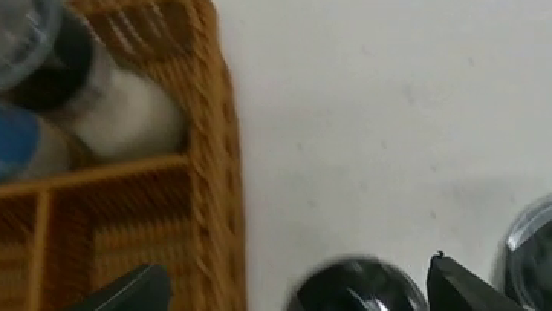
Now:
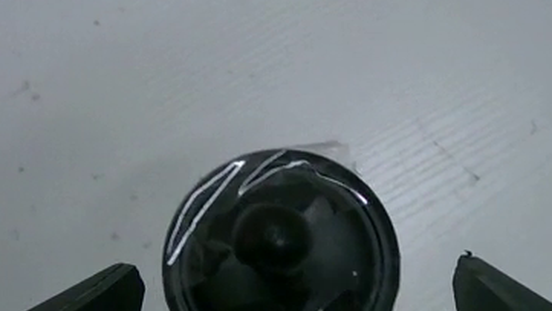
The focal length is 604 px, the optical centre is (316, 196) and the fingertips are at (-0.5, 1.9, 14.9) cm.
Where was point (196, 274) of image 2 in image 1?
[532, 260]
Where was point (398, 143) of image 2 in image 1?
out of view
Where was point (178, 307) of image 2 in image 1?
[507, 276]
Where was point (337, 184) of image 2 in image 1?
out of view
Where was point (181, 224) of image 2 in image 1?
[521, 225]
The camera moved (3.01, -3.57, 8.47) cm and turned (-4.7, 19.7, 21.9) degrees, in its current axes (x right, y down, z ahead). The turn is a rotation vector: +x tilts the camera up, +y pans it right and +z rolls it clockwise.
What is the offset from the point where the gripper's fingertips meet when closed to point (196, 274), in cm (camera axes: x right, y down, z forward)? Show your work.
In image 1: (532, 260)
Lens distortion: small
Corrected for the turn = (532, 260) rotated by (4.7, -19.7, -21.9) degrees = (319, 167)
Shift in x = 319 - 196 = 123 px
Pixels from centre = 319 - 316 = 3 px
Depth = (focal length * move right - pixels from centre * move ahead) / shift = (604 * 3.01 - 3 * 8.47) / 123 = (1818.04 - 25.41) / 123 = 1792.63 / 123 = 14.6 cm
Right of the camera = (x - centre x) * depth / focal length = (196 - 316) * 14.6 / 604 = -2.9 cm
Down from the camera = (y - centre y) * depth / focal length = (274 - 196) * 14.6 / 604 = 1.9 cm
Offset = (right, down, depth) - fingertips = (-2.9, 1.9, 14.6) - (-0.5, 1.9, 14.9) = (-2.4, 0.0, -0.3) cm
Between the fingers? maybe
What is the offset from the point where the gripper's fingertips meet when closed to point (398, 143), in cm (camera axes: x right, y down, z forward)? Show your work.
In image 1: out of view, so can't triangulate
Estimated depth ≈ 27.8 cm
Right of the camera = (x - centre x) * depth / focal length = (398 - 316) * 27.8 / 604 = 3.8 cm
Down from the camera = (y - centre y) * depth / focal length = (143 - 196) * 27.8 / 604 = -2.4 cm
Offset = (right, down, depth) - fingertips = (3.8, -2.4, 27.8) - (-0.5, 1.9, 14.9) = (4.3, -4.3, 12.9) cm
Between the fingers? no
